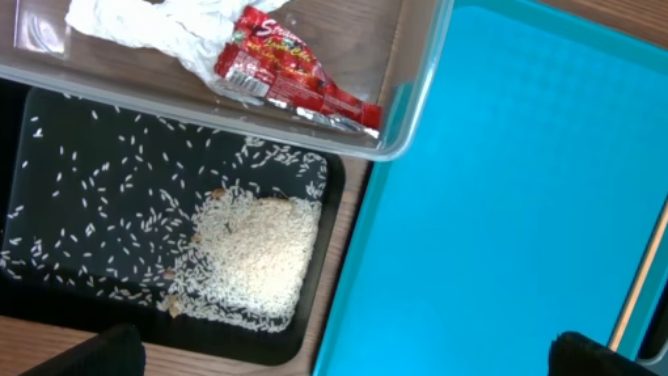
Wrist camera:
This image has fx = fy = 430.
Operator: From the wrist camera view, how far is the black tray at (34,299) from the fingertips?
(A) 55.7cm
(B) 37.0cm
Robot: B
Operator: Please tell me the depth of the red wrapper as seen from the camera.
(A) 32.5cm
(B) 65.9cm
(C) 7.9cm
(D) 16.0cm
Robot: A
Operator: how far is the red wrapper off the gripper centerline, left or right?
(A) 6.0cm left
(B) 6.0cm right
Robot: A
Operator: From what the wrist cam shows, up or down to be dead-on the red wrapper?
(A) down
(B) up
Robot: B
